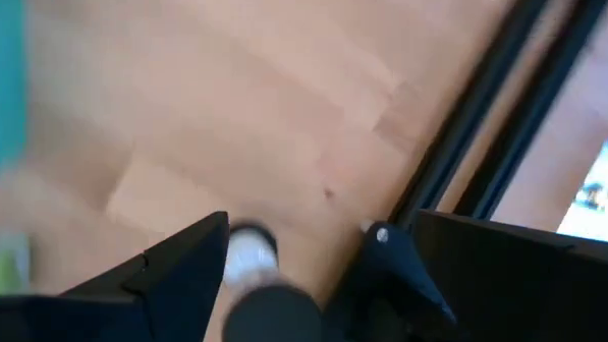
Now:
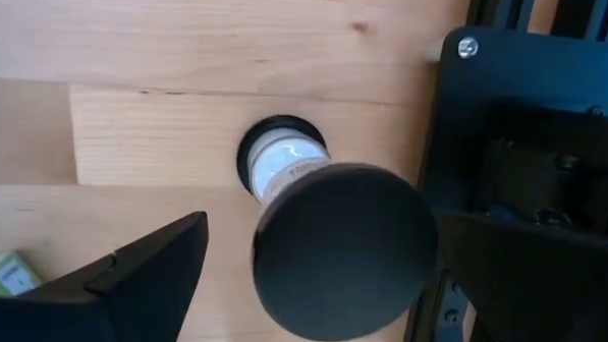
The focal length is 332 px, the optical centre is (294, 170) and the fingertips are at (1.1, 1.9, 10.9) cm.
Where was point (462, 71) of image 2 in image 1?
[375, 249]
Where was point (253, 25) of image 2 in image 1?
[268, 167]
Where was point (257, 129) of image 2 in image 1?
[243, 228]
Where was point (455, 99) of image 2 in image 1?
[365, 263]
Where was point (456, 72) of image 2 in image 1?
[371, 248]
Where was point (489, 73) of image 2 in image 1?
[389, 256]
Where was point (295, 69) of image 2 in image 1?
[281, 201]
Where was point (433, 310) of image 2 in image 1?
out of view
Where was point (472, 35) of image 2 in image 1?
[386, 228]
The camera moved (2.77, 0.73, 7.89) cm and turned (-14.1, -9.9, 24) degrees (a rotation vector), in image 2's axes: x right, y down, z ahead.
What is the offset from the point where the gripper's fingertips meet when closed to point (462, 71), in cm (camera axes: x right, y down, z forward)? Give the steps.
Same point in image 1: (375, 249)
Lens distortion: small
Without the rotation = (375, 249) rotated by (14.1, 9.9, -24) degrees = (446, 117)
Shift in y = 117 - 71 = 46 px
Pixels from centre = 117 - 170 = -53 px
Depth = (focal length * move down - pixels from centre * move ahead) / shift = (332 * 0.73 - (-53) * 7.89) / 46 = (242.36 - (-418.17)) / 46 = 660.53 / 46 = 14.4 cm
Right of the camera = (x - centre x) * depth / focal length = (462 - 294) * 14.4 / 332 = 7.3 cm
Down from the camera = (y - centre y) * depth / focal length = (71 - 170) * 14.4 / 332 = -4.3 cm
From the fingertips = (right, down, depth) - fingertips = (7.3, -4.3, 14.4) - (1.1, 1.9, 10.9) = (6.2, -6.2, 3.5) cm
Between the fingers? no
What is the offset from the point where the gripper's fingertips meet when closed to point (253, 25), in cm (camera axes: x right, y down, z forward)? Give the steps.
Same point in image 1: (268, 167)
Lens distortion: small
Without the rotation = (268, 167) rotated by (14.1, 9.9, -24) degrees = (308, 85)
Shift in y = 85 - 25 = 60 px
Pixels from centre = 85 - 170 = -85 px
Depth = (focal length * move down - pixels from centre * move ahead) / shift = (332 * 0.73 - (-85) * 7.89) / 60 = (242.36 - (-670.65)) / 60 = 913.01 / 60 = 15.2 cm
Right of the camera = (x - centre x) * depth / focal length = (253 - 294) * 15.2 / 332 = -1.9 cm
Down from the camera = (y - centre y) * depth / focal length = (25 - 170) * 15.2 / 332 = -6.6 cm
From the fingertips = (right, down, depth) - fingertips = (-1.9, -6.6, 15.2) - (1.1, 1.9, 10.9) = (-3.0, -8.5, 4.3) cm
Between the fingers? no
